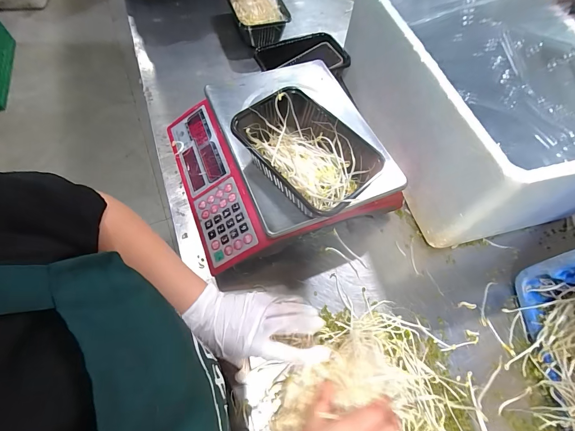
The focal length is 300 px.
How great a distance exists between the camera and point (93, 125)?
1.694 meters

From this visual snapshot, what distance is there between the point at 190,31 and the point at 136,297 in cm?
86.4

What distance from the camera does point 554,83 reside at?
15.28 inches

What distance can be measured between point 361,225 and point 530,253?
0.292 meters

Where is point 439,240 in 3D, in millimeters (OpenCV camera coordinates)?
(241, 39, 474)

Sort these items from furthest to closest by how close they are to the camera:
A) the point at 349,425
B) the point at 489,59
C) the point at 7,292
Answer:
the point at 489,59 > the point at 349,425 > the point at 7,292

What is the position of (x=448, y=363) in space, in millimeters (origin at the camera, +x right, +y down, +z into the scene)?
(228, 209, 425)

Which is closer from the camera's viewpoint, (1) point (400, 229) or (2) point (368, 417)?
(2) point (368, 417)

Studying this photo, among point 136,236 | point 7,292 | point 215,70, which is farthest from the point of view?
point 215,70

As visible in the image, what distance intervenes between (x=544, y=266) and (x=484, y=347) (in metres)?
0.144

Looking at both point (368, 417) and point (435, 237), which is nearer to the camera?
point (368, 417)

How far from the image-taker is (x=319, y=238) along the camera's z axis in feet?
1.648

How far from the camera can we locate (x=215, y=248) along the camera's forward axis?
43.6 cm

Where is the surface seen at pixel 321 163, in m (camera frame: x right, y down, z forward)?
(0.045, -0.070, 0.401)

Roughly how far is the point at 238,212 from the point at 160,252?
0.121 m

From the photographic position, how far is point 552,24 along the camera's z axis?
0.471 meters

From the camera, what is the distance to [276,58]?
24.73 inches

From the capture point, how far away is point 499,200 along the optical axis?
0.361 metres

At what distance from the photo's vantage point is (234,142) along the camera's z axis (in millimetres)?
450

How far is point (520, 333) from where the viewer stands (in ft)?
1.469

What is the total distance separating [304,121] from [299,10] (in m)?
0.565

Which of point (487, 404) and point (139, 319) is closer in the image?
point (139, 319)

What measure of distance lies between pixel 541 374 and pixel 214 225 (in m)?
0.507
